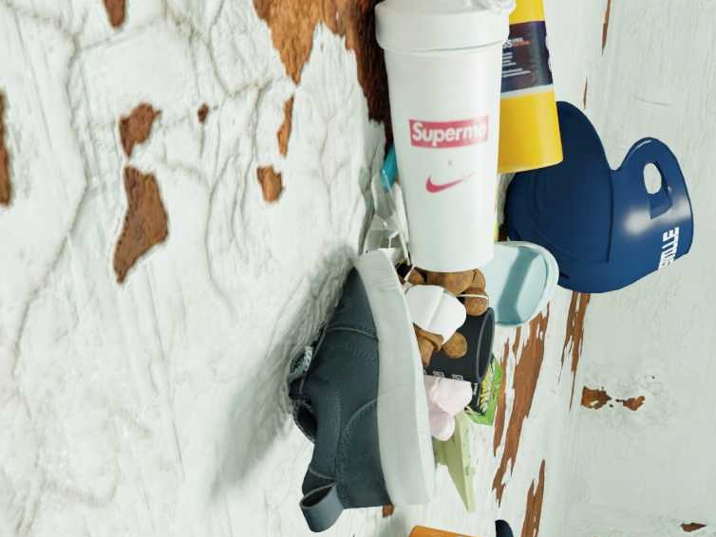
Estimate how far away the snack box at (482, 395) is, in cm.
116.0
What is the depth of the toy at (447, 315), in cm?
74.7
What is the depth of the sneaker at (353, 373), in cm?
57.2
